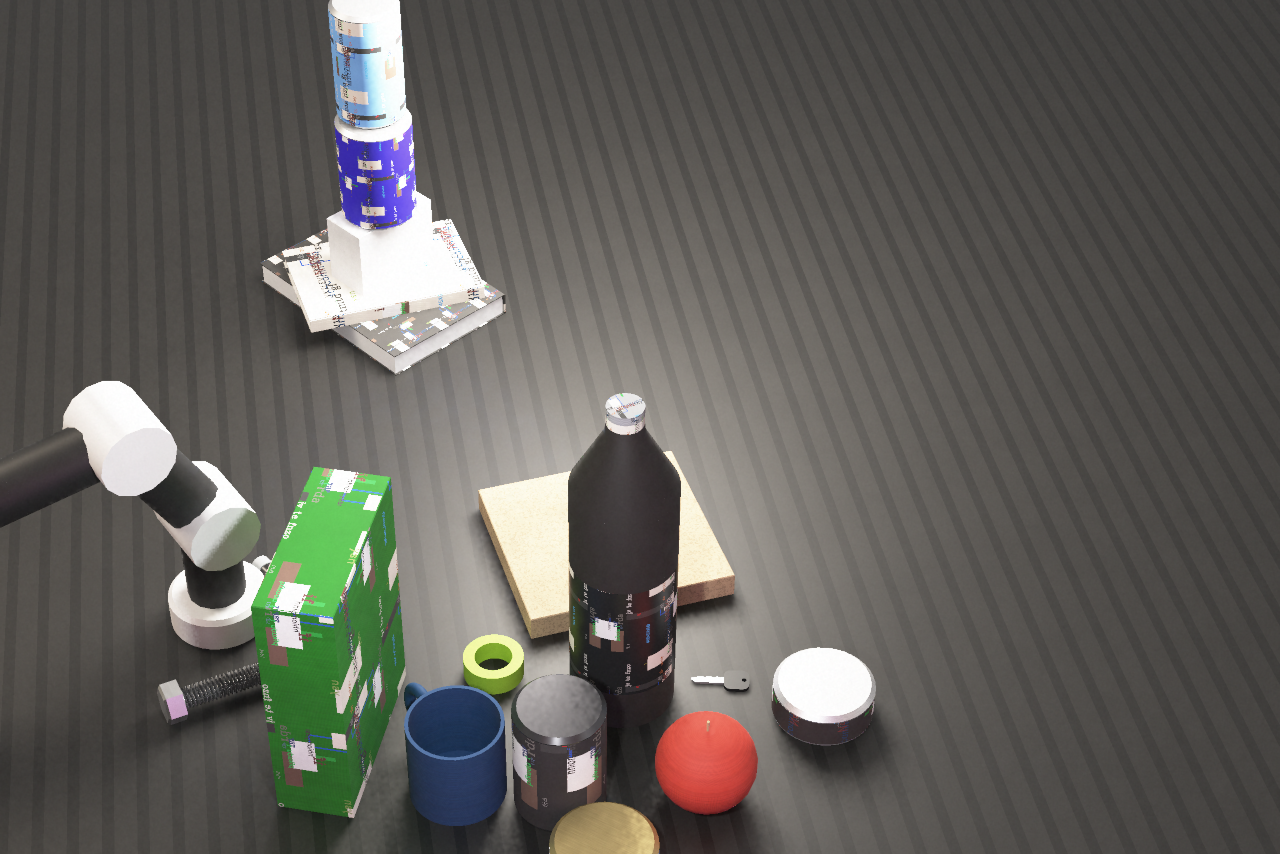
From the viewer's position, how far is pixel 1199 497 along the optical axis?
82.85 inches

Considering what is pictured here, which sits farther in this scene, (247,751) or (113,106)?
(113,106)

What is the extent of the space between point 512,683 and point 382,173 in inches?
21.57

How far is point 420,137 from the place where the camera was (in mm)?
2545

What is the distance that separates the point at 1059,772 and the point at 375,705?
0.56 m

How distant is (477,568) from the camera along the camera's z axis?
6.623ft

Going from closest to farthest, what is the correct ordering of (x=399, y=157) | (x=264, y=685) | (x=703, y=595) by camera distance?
(x=264, y=685)
(x=703, y=595)
(x=399, y=157)

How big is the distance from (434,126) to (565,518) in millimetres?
695

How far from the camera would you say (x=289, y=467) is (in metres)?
2.12

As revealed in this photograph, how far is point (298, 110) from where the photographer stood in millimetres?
2584

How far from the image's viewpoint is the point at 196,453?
2.13 metres

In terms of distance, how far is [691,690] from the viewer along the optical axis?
6.268ft

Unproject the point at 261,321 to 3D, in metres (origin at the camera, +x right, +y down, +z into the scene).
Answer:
(-0.381, -0.106, 2.286)

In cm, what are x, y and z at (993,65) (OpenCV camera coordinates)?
(41.8, -42.7, 267.9)

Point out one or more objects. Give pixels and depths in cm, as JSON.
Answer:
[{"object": "can", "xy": [823, 696], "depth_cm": 186.0}, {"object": "bolt", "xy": [204, 691], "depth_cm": 187.3}]

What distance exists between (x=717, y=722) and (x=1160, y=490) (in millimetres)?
562

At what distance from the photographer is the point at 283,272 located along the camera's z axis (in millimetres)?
2309

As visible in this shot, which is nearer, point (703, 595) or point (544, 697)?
point (544, 697)
